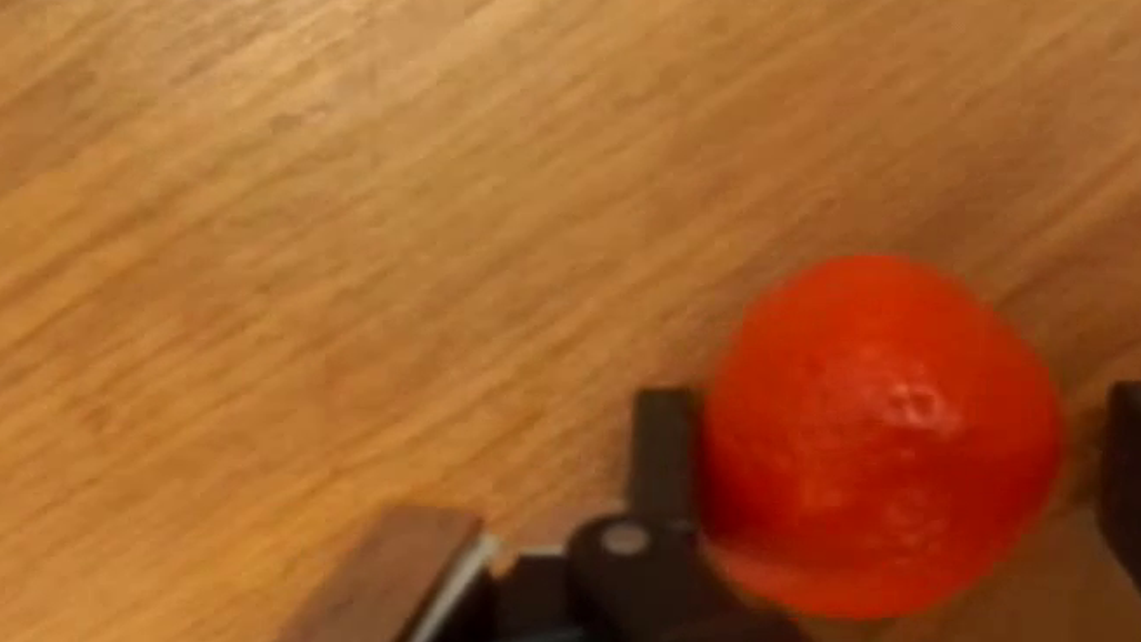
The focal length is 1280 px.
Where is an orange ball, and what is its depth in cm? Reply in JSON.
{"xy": [879, 439], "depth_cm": 15.0}
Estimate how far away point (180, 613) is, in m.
0.189
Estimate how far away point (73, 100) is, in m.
0.177
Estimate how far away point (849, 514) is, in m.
0.151
